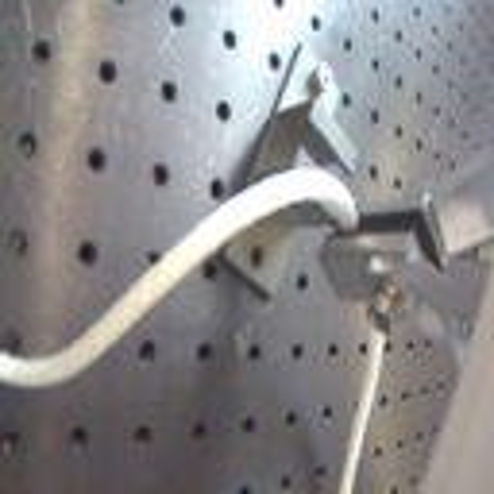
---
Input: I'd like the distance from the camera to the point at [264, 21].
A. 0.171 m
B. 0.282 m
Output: A. 0.171 m
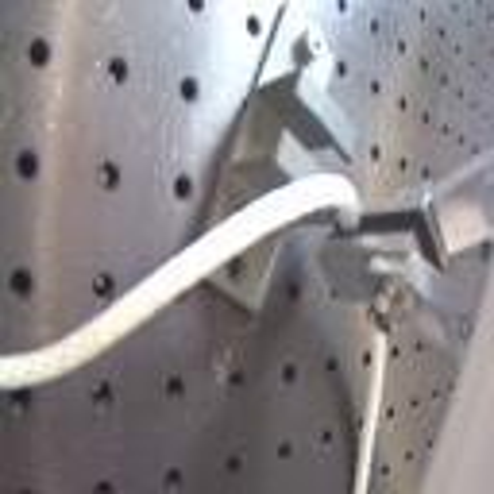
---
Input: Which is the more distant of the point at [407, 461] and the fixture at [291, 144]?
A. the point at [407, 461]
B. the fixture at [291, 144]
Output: A. the point at [407, 461]
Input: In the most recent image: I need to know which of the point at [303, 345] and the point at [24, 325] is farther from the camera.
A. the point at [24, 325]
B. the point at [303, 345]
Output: B. the point at [303, 345]
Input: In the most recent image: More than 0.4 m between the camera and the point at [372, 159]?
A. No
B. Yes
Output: A. No
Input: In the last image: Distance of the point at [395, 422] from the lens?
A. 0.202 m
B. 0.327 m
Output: A. 0.202 m
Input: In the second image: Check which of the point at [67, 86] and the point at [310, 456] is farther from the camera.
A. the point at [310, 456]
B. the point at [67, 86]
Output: A. the point at [310, 456]
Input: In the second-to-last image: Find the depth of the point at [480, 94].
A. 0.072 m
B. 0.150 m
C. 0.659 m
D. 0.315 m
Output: D. 0.315 m
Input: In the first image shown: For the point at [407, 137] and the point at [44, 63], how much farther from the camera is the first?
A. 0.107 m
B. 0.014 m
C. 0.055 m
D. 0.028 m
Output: A. 0.107 m
